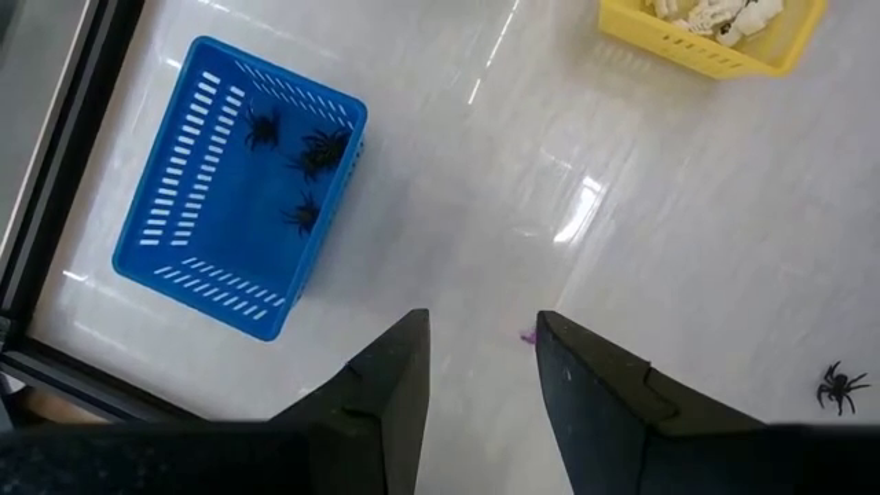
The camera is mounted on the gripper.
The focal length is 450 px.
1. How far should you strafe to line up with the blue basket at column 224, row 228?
Left by 0.167 m
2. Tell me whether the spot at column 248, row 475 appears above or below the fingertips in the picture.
Below
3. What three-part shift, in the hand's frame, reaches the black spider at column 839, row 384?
Right by 0.254 m, then down by 0.129 m, then forward by 0.152 m
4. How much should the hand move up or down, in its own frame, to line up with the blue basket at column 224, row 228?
Down by 0.037 m
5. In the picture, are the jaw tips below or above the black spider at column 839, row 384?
Above
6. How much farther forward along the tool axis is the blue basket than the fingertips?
0.205 m
